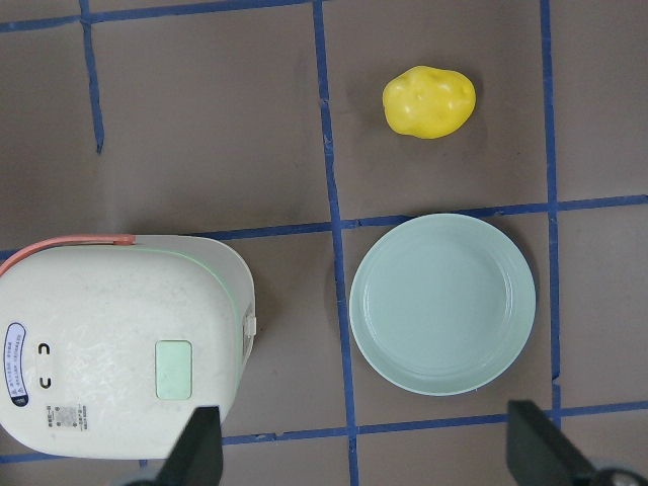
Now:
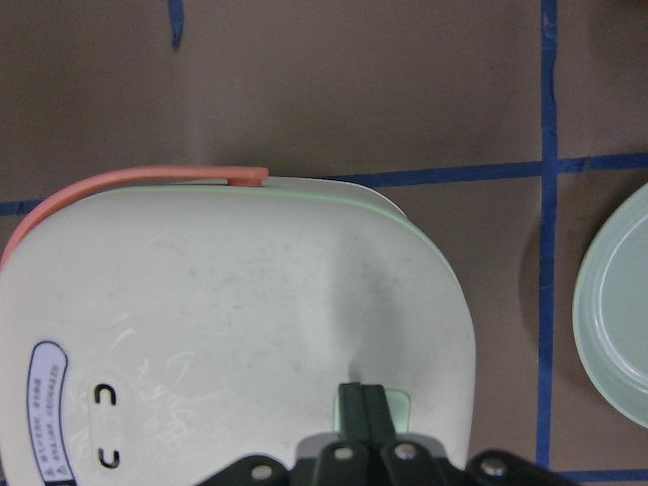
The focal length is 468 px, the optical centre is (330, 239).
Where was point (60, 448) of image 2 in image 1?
[20, 378]
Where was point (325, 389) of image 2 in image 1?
[151, 341]
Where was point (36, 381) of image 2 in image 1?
[9, 343]
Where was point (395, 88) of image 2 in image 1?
[238, 178]
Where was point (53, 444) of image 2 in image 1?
[16, 376]
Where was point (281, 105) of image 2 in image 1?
[168, 189]
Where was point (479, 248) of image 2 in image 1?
[297, 276]
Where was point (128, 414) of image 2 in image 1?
[55, 358]
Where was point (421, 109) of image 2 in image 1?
[255, 191]
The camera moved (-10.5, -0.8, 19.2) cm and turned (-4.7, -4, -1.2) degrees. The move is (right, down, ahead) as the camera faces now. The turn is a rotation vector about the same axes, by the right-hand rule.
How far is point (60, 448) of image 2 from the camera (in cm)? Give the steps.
Same point in image 1: (20, 378)
Lens distortion: small
Corrected for the turn = (20, 378) rotated by (4.7, 4, 1.2) degrees = (68, 327)
Shift in y = 327 - 448 = -121 px
Pixels from centre = 327 - 239 = 88 px
Depth = (focal length * move down - pixels from centre * move ahead) / shift = (468 * (-0.8) - 88 * 19.2) / (-121) = (-374.4 - 1689.6) / (-121) = -2064 / (-121) = 17.1 cm
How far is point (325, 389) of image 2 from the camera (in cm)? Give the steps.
Same point in image 1: (151, 341)
Lens distortion: small
Corrected for the turn = (151, 341) rotated by (4.7, 4, 1.2) degrees = (188, 296)
Shift in x = 188 - 325 = -137 px
Pixels from centre = 188 - 330 = -142 px
Depth = (focal length * move right - pixels from centre * move ahead) / shift = (468 * (-10.5) - (-142) * 19.2) / (-137) = (-4914 - (-2726.4)) / (-137) = -2187.6 / (-137) = 16.0 cm
